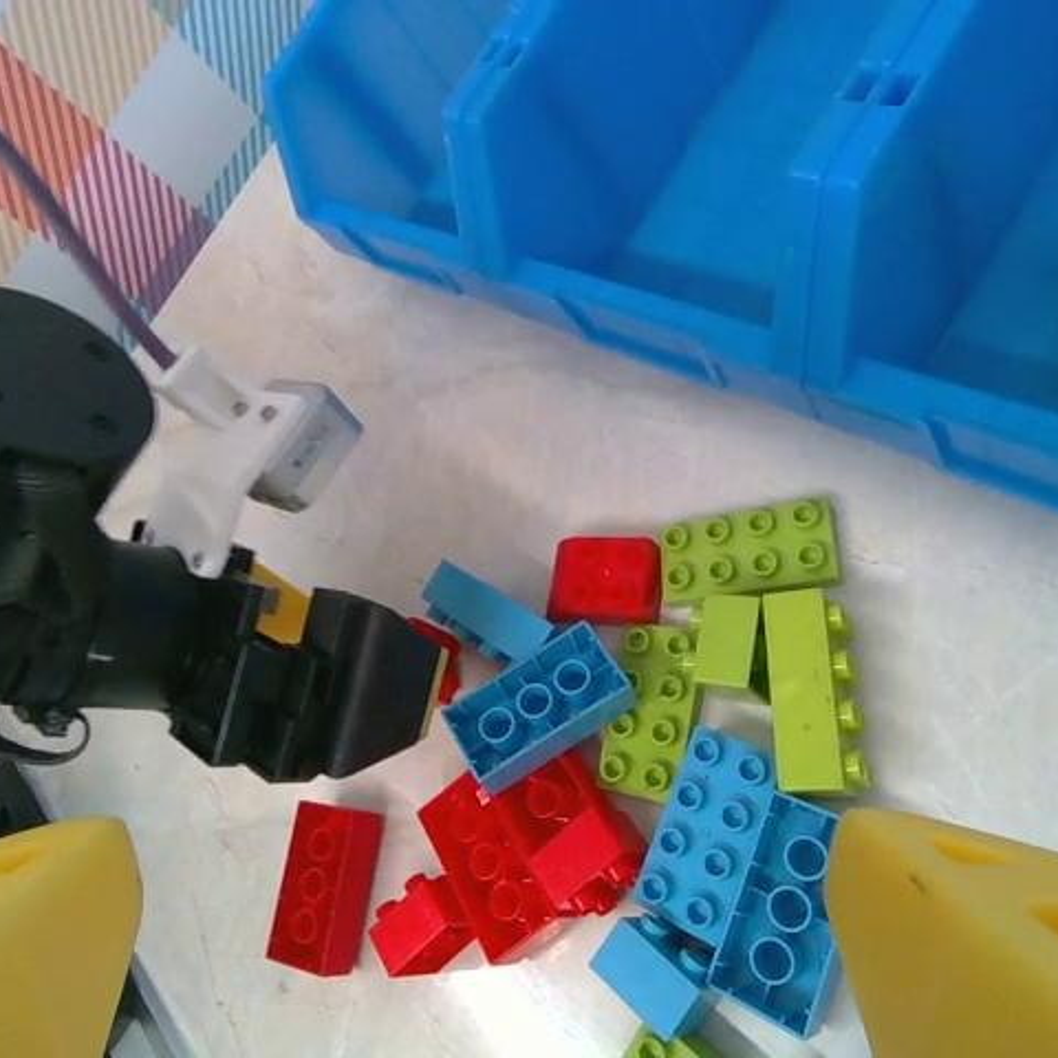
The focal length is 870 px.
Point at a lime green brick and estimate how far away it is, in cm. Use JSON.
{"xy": [807, 627], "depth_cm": 27.8}
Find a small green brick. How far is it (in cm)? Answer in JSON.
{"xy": [728, 666], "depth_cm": 28.7}
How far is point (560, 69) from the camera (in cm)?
34.5
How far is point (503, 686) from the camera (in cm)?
32.0
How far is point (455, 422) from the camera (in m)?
0.434
